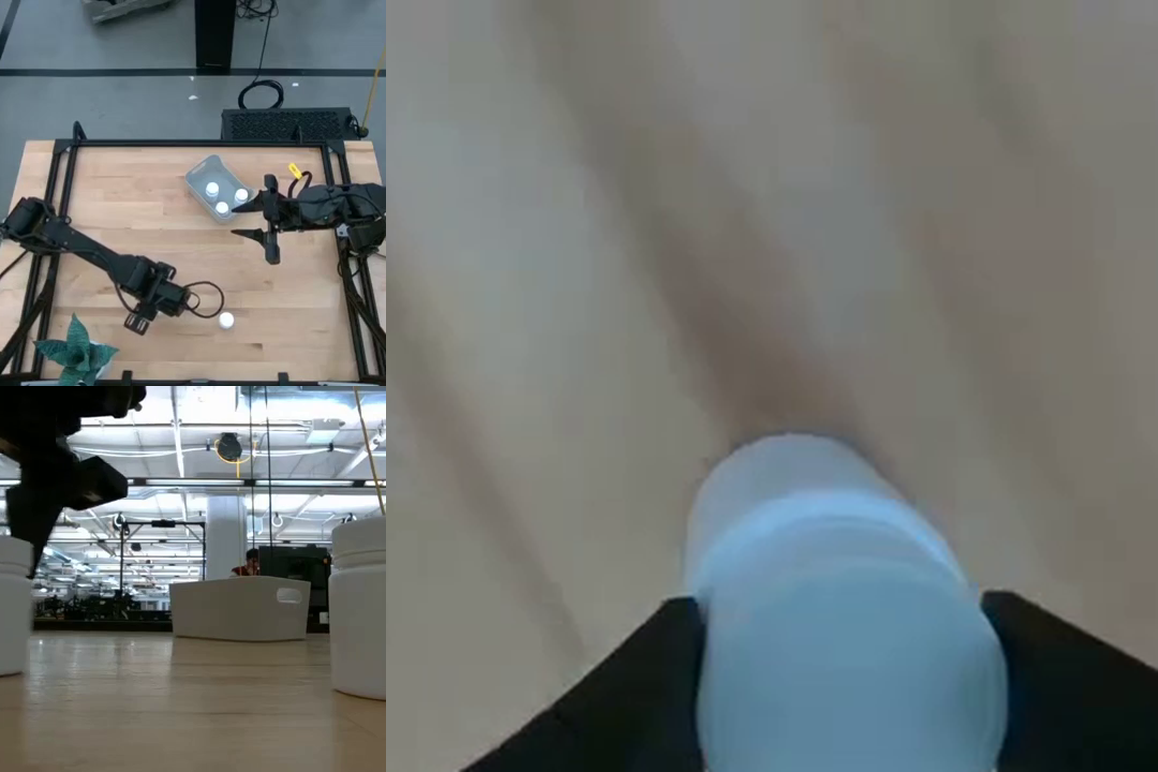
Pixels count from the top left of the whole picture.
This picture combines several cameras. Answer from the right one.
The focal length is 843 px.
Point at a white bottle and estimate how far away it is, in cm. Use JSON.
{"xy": [841, 638], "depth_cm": 8.9}
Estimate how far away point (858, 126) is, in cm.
14.7
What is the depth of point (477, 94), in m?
0.140
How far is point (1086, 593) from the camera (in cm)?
16.8
